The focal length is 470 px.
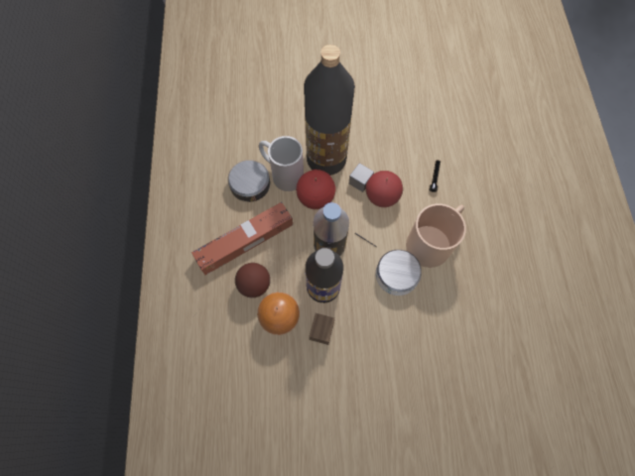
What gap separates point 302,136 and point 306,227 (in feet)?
0.718

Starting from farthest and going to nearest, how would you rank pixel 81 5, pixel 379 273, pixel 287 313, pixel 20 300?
pixel 81 5 > pixel 379 273 > pixel 287 313 > pixel 20 300

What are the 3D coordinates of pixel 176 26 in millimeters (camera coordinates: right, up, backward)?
(-347, 520, -1155)

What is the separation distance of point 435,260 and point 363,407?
29.8cm

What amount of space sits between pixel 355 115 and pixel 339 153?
171 mm

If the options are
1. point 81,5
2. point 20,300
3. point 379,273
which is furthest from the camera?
point 81,5

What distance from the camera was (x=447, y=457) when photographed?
80.2 cm

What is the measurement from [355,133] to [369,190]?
0.581ft

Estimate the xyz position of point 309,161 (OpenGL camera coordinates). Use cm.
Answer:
(-1.8, 16.2, -98.7)

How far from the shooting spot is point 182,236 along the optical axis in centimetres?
95.0

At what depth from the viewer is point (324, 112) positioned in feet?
2.624

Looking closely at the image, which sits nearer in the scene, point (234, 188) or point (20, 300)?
point (20, 300)

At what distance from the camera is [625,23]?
7.251 ft

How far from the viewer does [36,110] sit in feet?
2.509

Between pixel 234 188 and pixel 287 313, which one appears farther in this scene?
pixel 234 188

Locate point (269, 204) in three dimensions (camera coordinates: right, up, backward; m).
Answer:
(-0.100, 0.069, -0.977)

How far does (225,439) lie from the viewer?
81.2 cm

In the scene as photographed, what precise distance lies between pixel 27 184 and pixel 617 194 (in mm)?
1110

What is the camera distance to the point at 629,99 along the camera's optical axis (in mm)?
2049

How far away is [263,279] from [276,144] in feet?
0.878

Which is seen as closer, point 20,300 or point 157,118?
point 20,300

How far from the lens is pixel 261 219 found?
36.36 inches

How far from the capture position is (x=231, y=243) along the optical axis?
905 millimetres
